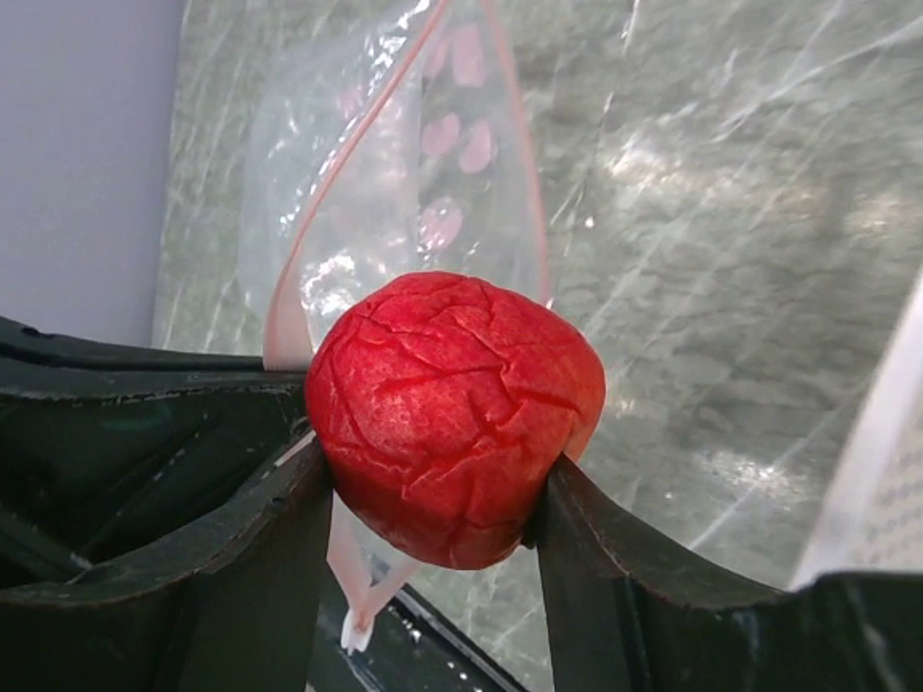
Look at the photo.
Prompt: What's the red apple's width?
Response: 5.4 centimetres

